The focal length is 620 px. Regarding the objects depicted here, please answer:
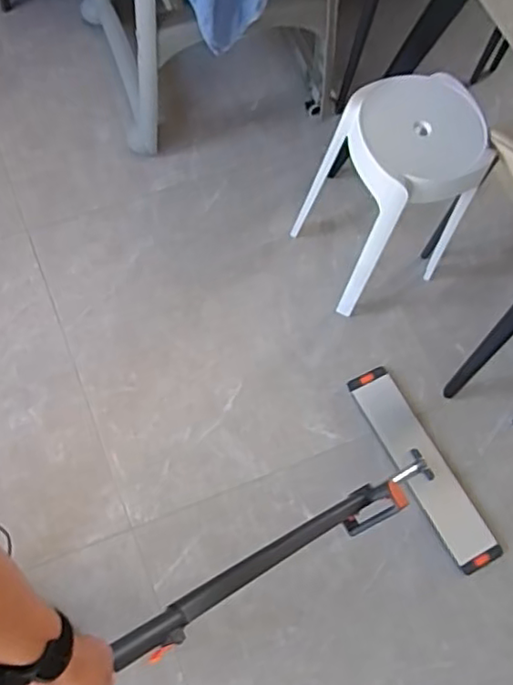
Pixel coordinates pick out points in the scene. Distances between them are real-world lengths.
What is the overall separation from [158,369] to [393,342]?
576 mm

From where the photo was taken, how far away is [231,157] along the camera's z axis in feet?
5.678

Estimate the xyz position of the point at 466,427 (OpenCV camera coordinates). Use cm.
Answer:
(49.7, 20.5, 150.0)

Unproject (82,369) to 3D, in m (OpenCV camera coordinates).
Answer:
(-0.413, 0.067, 1.454)

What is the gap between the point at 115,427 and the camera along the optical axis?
4.653 ft

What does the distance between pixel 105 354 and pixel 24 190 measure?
53.2 centimetres

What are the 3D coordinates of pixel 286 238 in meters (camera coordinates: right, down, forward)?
(0.077, -0.270, 1.678)

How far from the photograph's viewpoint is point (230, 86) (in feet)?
6.131

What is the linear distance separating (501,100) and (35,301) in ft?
4.803

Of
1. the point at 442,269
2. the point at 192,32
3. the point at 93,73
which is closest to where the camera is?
the point at 192,32

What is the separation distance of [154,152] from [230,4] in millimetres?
480

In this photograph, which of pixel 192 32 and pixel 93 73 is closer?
pixel 192 32

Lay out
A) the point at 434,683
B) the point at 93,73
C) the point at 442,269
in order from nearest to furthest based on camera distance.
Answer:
1. the point at 434,683
2. the point at 442,269
3. the point at 93,73

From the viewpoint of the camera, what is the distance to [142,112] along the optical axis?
64.32 inches

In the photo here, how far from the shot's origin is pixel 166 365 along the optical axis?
1.500m

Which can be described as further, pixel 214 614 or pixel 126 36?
pixel 126 36

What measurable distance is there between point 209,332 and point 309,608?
0.688 m

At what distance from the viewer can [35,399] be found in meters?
1.414

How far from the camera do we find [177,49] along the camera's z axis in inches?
59.58

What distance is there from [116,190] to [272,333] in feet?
1.874

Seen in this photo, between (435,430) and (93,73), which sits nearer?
(435,430)

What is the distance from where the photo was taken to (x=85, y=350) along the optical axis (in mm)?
1469

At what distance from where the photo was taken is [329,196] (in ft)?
5.537
